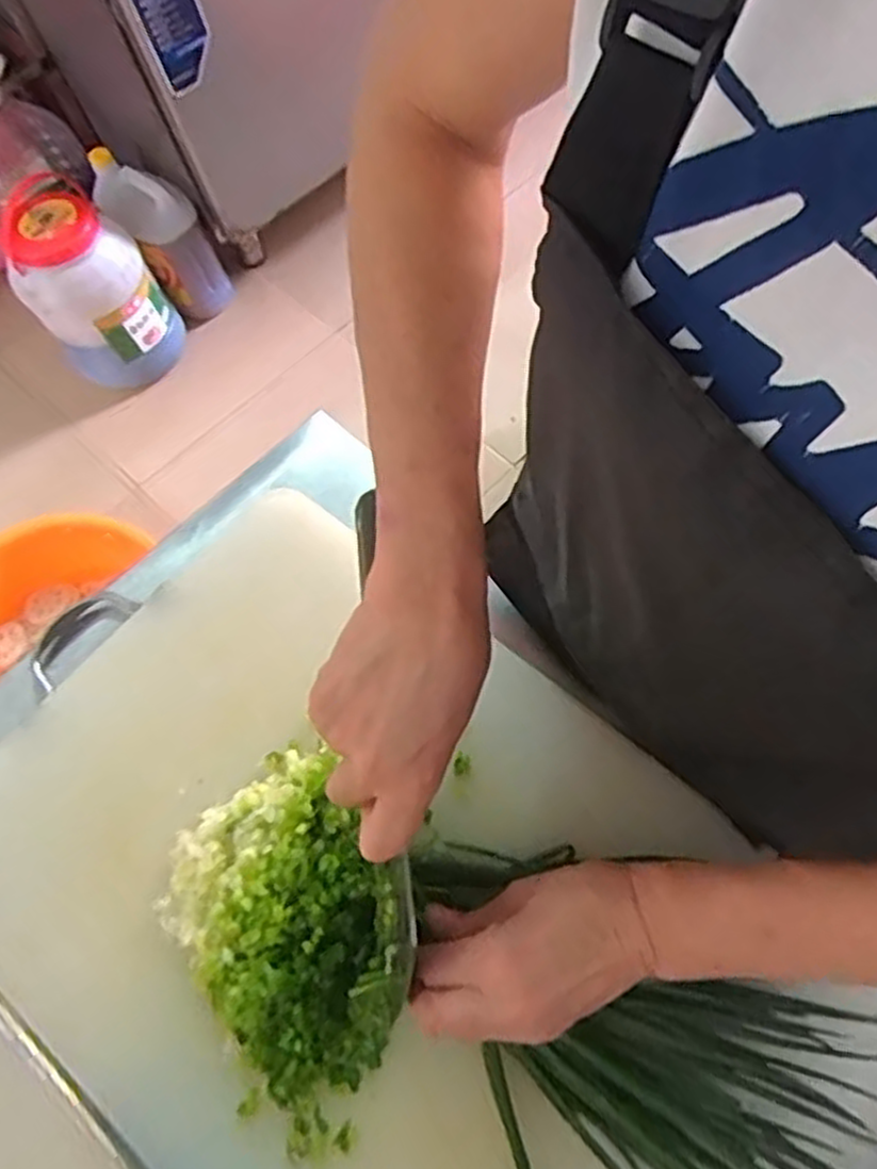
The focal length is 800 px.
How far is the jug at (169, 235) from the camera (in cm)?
155.0
